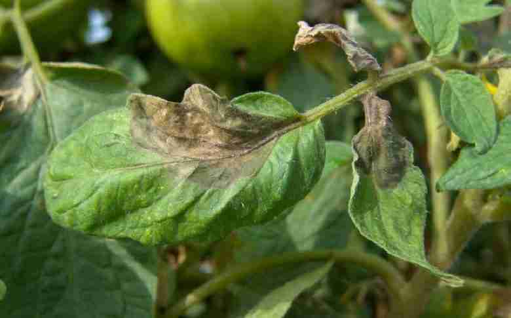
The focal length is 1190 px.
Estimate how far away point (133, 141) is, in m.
0.28
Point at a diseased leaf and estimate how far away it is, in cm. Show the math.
Location: (183, 167)
Opposite edges: (45, 187), (322, 147)
Size in the image = √((322 − 45)² + (187 − 147)²) = 280 px
True size ≈ 6.5 cm
Distance = focal length × true size / size in the image = 1190 × 6.5 / 280 = 27.6 cm
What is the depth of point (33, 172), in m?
0.33
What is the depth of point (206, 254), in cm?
38.7
